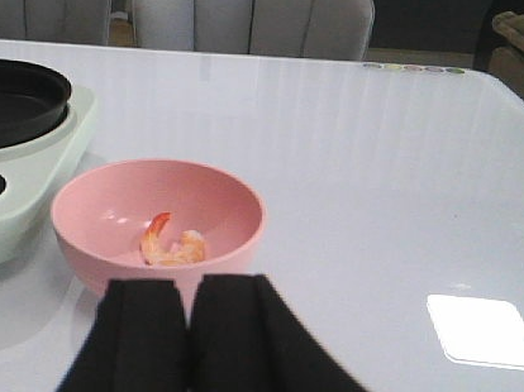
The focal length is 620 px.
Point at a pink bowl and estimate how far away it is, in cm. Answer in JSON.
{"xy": [103, 213], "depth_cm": 42.2}
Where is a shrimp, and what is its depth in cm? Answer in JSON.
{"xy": [186, 252], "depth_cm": 41.2}
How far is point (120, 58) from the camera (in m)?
0.854
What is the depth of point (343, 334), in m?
0.377
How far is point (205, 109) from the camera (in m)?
0.697
